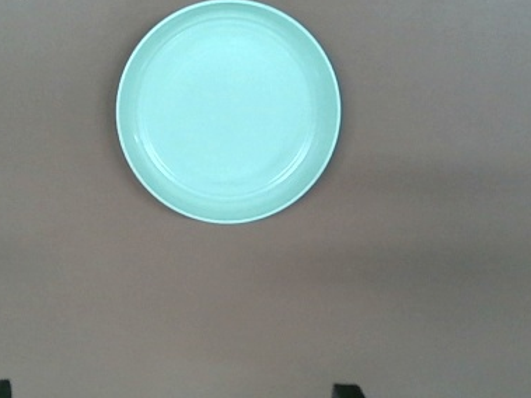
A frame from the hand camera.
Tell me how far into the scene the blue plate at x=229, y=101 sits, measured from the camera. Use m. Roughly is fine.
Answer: 0.49 m
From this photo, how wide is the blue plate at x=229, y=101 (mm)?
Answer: 197 mm
